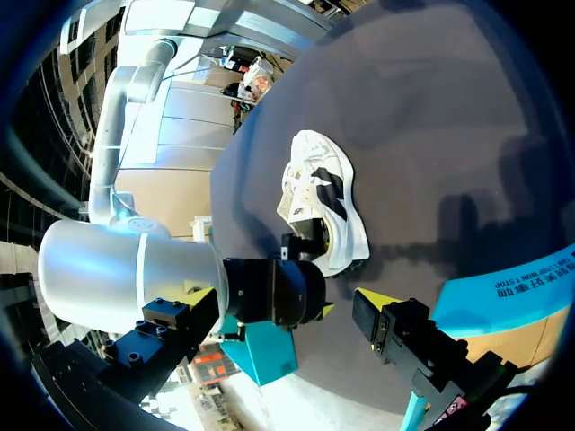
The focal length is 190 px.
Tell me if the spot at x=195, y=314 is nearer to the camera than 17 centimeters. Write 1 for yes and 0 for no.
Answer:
1
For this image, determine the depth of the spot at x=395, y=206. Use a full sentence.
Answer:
The spot at x=395, y=206 sits 26.5 centimeters from the camera.
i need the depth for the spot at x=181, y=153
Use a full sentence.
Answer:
The z-distance from the camera to the spot at x=181, y=153 is 201.7 centimeters.
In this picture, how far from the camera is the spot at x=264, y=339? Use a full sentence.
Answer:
The distance between the lens and the spot at x=264, y=339 is 43.3 centimeters.
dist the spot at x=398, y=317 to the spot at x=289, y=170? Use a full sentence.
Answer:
The distance separating the spot at x=398, y=317 and the spot at x=289, y=170 is roughly 29.1 centimeters.
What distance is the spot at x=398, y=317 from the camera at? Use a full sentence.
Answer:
The z-distance from the camera to the spot at x=398, y=317 is 6.0 centimeters.
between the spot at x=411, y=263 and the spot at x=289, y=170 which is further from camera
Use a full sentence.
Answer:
Between the spot at x=411, y=263 and the spot at x=289, y=170, the greater distance from the camera belongs to the spot at x=289, y=170.
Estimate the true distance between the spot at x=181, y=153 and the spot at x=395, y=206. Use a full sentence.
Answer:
The spot at x=181, y=153 and the spot at x=395, y=206 are 242.7 centimeters apart.
